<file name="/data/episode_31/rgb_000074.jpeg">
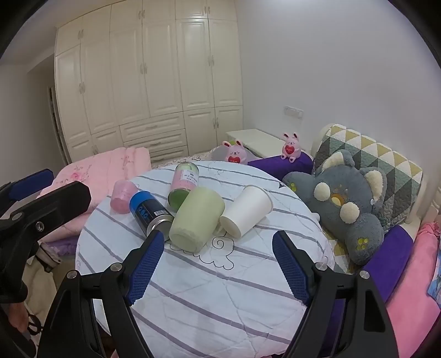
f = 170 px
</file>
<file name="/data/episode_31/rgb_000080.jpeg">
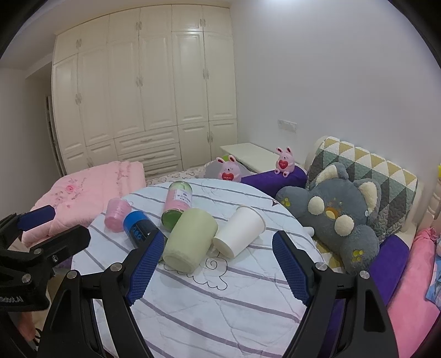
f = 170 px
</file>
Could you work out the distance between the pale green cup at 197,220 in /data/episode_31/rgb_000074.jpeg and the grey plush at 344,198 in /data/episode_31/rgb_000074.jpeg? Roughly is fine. Somewhere around 0.67 m.
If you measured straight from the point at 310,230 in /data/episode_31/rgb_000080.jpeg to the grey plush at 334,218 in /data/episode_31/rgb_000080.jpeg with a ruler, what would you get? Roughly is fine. roughly 0.13 m
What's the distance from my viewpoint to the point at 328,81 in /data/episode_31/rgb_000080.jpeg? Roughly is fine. Approximately 0.78 m.
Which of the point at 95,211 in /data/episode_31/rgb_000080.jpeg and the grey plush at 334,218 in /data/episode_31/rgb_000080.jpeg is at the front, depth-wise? The grey plush at 334,218 in /data/episode_31/rgb_000080.jpeg is closer.
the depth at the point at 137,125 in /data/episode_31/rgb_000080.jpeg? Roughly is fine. The point at 137,125 in /data/episode_31/rgb_000080.jpeg sits about 1.74 m away.
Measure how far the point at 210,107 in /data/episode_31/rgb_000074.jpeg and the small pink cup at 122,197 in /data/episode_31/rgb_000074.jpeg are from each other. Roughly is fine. That's roughly 1.91 m.
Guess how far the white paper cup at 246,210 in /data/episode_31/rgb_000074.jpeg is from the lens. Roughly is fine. Approximately 0.29 m.
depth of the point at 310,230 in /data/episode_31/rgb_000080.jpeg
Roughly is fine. 0.71 m from the camera.
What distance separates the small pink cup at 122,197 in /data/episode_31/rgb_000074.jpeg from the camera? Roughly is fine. It's about 0.36 m away.
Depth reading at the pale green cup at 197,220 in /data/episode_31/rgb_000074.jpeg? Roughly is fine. Close to 0.27 m.
